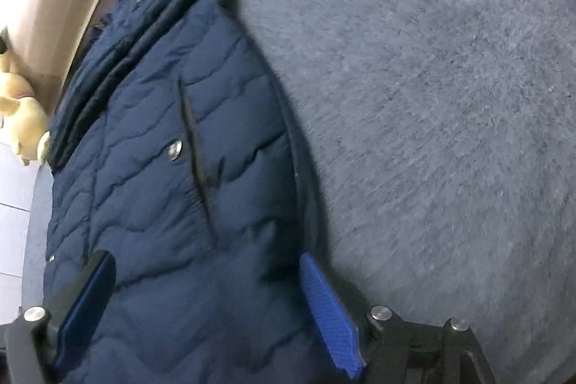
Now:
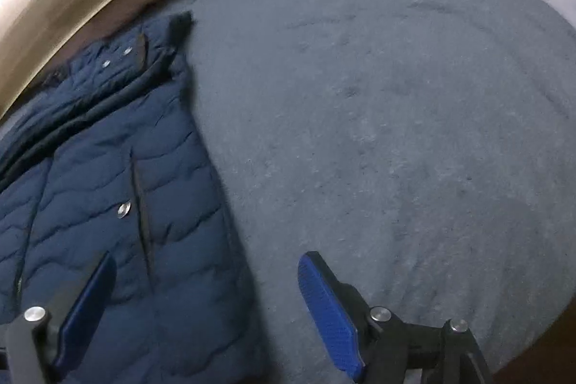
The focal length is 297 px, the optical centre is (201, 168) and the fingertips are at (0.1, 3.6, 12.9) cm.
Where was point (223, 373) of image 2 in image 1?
[285, 375]
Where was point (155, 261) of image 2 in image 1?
[213, 210]
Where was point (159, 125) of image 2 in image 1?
[205, 40]
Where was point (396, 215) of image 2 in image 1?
[533, 112]
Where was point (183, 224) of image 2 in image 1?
[236, 157]
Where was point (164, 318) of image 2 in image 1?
[226, 289]
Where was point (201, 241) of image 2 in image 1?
[266, 178]
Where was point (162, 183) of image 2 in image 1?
[213, 108]
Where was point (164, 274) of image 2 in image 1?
[222, 228]
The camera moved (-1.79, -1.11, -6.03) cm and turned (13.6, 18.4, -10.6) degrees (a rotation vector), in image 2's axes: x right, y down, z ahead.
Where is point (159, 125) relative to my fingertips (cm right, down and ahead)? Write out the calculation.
Same point in image 1: (205, 40)
Lens distortion: small
Without the rotation = (205, 40) rotated by (-13.6, -18.4, 10.6) degrees = (127, 108)
Parallax in x = 127 - 159 = -32 px
Pixels from centre = 127 - 201 = -74 px
Depth = (focal length · move right - pixels from centre · move ahead) / parallax = (297 · (-1.79) - (-74) · (-6.03)) / (-32) = (-531.63 - 446.22) / (-32) = -977.85 / (-32) = 30.6 cm
Right of the camera ≈ -4.3 cm
Down from the camera ≈ -4.6 cm
Offset = (right, down, depth) - fingertips = (-4.3, -4.6, 30.6) - (0.1, 3.6, 12.9) = (-4.4, -8.2, 17.7) cm
Between the fingers? no
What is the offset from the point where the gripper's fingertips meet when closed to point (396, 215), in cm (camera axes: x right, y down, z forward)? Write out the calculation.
Same point in image 1: (533, 112)
Lens distortion: too large to triangulate
Depth by eye ≈ 15.5 cm
Right of the camera ≈ 12.2 cm
Down from the camera ≈ 2.9 cm
Offset = (right, down, depth) - fingertips = (12.2, 2.9, 15.5) - (0.1, 3.6, 12.9) = (12.1, -0.7, 2.6) cm
Between the fingers? no
